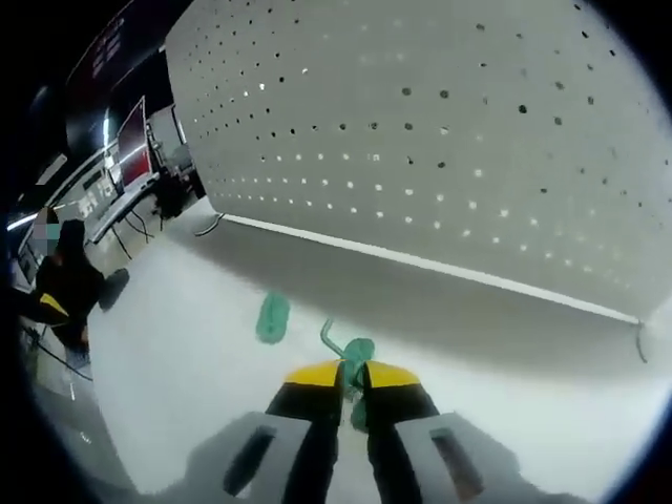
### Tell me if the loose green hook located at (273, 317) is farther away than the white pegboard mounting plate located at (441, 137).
Yes.

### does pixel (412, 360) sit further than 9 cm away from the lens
Yes.

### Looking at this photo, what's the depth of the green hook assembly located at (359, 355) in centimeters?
Approximately 14.8 cm.

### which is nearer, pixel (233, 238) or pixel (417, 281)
Pixel (417, 281).

